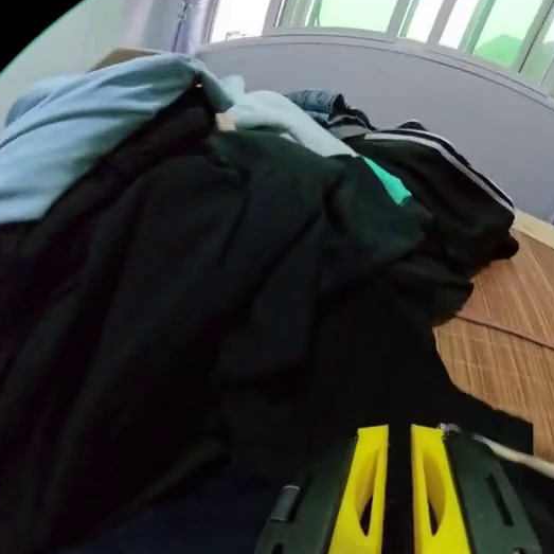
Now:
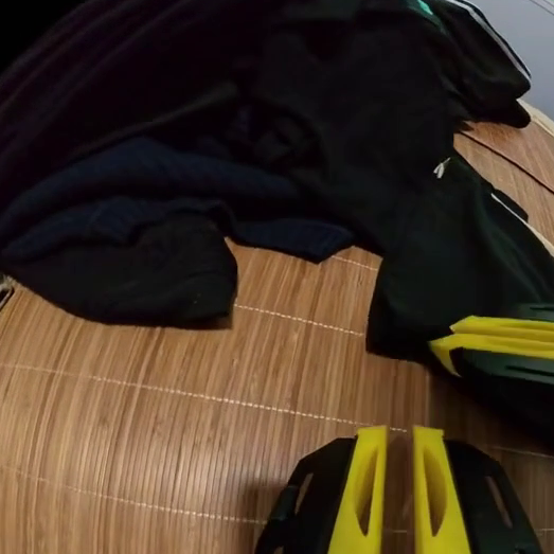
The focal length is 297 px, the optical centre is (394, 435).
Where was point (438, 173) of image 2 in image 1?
hidden
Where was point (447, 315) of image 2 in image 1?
out of view
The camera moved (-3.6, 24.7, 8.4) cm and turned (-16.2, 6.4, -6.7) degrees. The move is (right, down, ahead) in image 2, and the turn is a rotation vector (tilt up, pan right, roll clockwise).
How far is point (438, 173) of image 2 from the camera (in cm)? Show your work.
Same point in image 1: hidden, so can't triangulate
Estimated depth ≈ 31.4 cm
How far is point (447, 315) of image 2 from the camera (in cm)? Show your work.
Same point in image 1: out of view, so can't triangulate
Estimated depth ≈ 28.1 cm
